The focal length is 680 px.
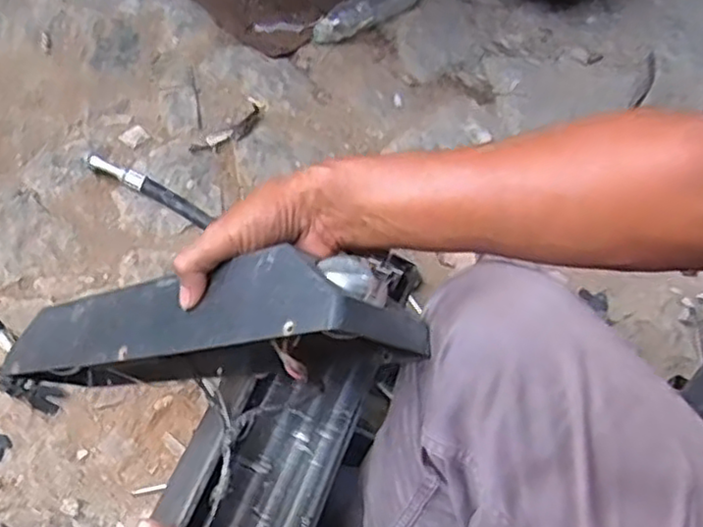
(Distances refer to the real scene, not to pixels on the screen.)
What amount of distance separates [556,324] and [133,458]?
587 millimetres

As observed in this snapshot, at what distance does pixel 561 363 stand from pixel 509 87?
90.9cm

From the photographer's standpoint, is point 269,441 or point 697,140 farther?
point 269,441

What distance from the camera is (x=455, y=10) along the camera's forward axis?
131.5 cm

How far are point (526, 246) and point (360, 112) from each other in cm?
77.4

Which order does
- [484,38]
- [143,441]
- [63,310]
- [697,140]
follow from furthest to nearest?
[484,38] → [143,441] → [63,310] → [697,140]

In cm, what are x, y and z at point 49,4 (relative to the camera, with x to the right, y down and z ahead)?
(-52.1, -44.2, 116.8)

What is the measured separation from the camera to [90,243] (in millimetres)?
953

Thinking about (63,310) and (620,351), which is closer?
(620,351)

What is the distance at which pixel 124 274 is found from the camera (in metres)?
0.931

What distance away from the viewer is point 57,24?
1.143m

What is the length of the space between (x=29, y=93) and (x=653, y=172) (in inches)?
38.50

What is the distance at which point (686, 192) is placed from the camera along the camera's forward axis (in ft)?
1.272

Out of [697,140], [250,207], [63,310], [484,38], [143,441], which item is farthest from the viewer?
[484,38]

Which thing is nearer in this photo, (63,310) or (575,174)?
(575,174)

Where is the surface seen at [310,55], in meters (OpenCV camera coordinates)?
(-0.076, -0.343, 1.203)

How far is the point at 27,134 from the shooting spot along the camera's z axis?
1.029 meters

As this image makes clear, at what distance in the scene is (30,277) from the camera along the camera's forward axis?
0.903m

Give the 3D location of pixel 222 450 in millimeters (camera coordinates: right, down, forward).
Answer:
(-104, 151, 525)

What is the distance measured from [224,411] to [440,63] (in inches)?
34.27

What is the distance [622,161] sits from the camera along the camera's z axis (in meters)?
0.402

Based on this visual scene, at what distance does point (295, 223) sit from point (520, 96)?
34.38 inches

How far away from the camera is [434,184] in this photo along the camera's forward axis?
1.452ft
